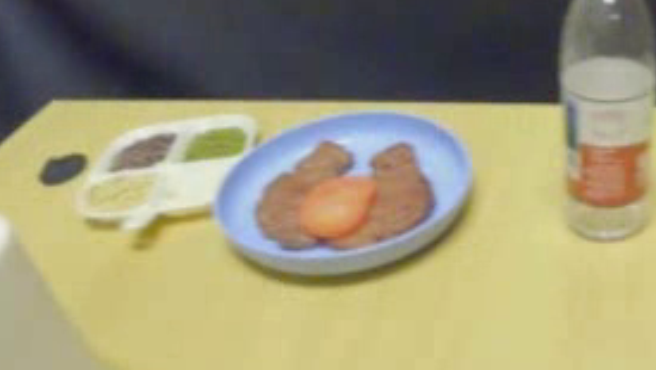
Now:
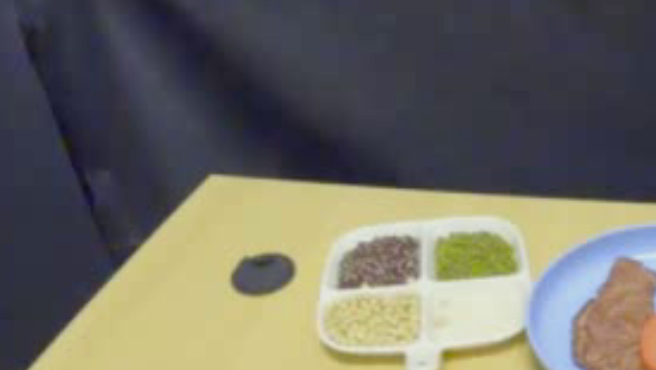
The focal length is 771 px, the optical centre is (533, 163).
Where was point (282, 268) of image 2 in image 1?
[78, 164]
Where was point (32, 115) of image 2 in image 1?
out of view
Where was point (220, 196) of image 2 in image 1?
[53, 116]
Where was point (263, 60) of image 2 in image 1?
[92, 3]
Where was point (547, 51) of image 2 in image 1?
out of view
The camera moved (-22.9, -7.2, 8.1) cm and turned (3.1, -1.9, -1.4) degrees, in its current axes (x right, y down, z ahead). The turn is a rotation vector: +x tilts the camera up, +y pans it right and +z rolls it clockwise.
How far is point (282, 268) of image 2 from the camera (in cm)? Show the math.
In image 1: (78, 164)
Lens distortion: too large to triangulate
Estimated depth ≈ 61.7 cm
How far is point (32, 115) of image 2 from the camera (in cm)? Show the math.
In image 1: out of view, so can't triangulate
Estimated depth ≈ 77.7 cm
